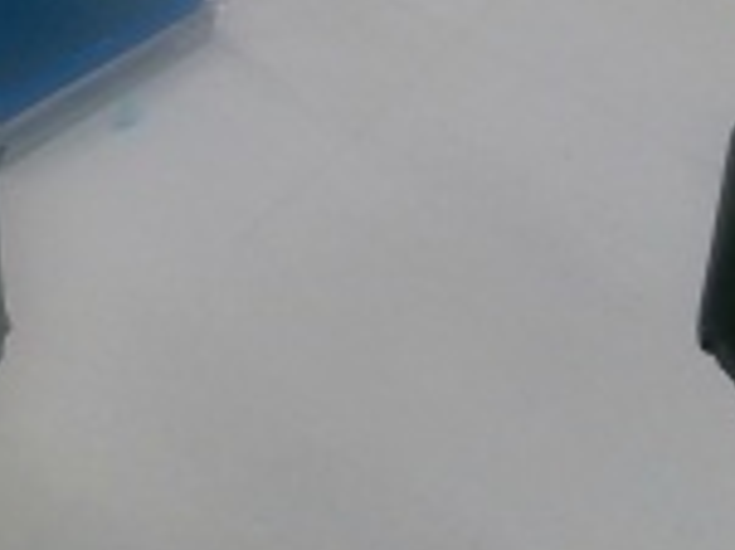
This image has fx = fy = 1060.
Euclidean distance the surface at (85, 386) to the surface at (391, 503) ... 0.064 meters
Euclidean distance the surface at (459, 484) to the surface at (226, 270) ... 0.069 meters
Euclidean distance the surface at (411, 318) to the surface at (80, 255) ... 0.076 meters
